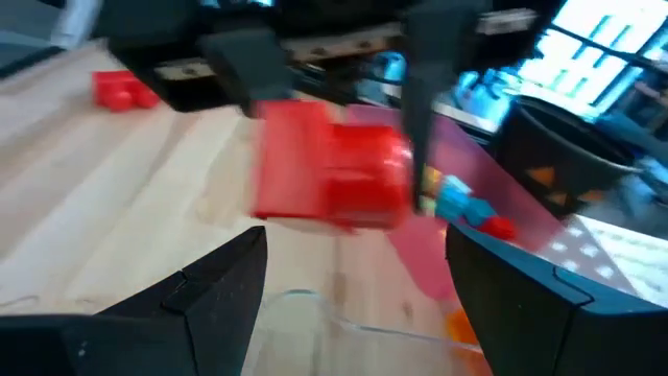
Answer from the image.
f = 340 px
please estimate depth for the red brick @ (x=332, y=172)
Answer in millimetres. Just the number. Answer: 88
Between pixel (x=96, y=121) and pixel (x=531, y=185), how far is it, in millimetres? Just the number. Answer: 507
I want the one farther from the camera, pixel (x=588, y=142) or pixel (x=96, y=121). Answer: pixel (x=588, y=142)
Say how far pixel (x=628, y=240) is from the red brick @ (x=332, y=172). Answer in millimetres. Just the number. Answer: 345
Do you think pixel (x=217, y=323) or pixel (x=173, y=134) is closer to the camera? Answer: pixel (x=217, y=323)
Is pixel (x=531, y=185) more in the foreground than pixel (x=231, y=18)? Reply YES or NO. Answer: NO.
